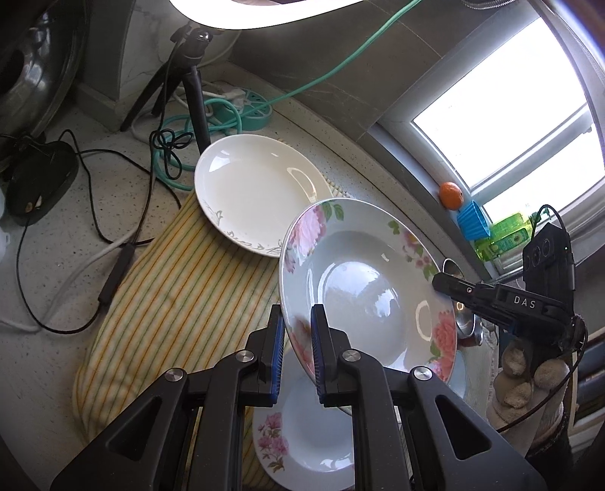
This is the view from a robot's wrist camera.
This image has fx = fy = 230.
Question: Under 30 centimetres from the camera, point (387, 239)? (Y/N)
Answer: Y.

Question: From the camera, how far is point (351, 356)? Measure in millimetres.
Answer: That's 76 millimetres.

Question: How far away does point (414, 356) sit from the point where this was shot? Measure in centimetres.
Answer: About 16.9 centimetres.

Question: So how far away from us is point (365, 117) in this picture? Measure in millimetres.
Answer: Approximately 408 millimetres.

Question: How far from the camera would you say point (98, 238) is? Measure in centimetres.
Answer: Roughly 18.9 centimetres from the viewpoint.

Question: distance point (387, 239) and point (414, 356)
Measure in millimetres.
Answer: They're about 111 millimetres apart.

